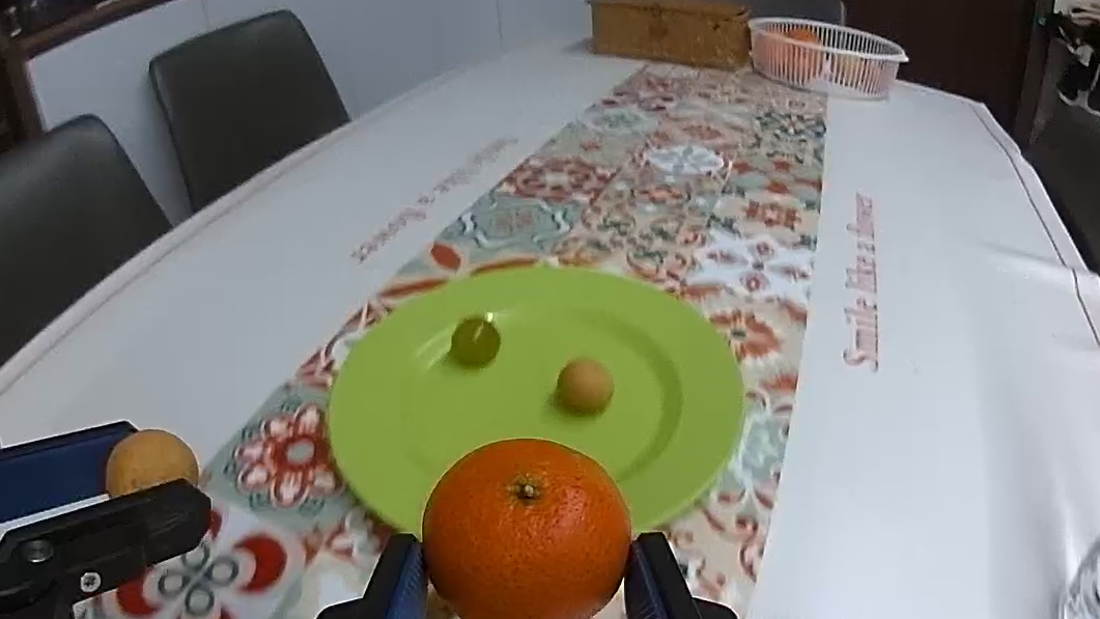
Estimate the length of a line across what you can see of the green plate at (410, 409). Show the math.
Physical span ≈ 21.8 cm
Edge pixels: (330, 399), (743, 397)
Apparent span = √((743 − 330)² + (399 − 397)²) = 413 px
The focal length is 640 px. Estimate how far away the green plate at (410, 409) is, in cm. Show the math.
Depth = focal length × physical span / apparent span = 640 × 21.8 / 413 = 33.8 cm
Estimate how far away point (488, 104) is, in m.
0.784
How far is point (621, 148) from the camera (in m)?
0.631
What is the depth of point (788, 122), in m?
0.693
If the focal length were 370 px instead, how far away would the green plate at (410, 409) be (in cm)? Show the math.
Depth = focal length × physical span / apparent span = 370 × 21.8 / 413 = 19.5 cm
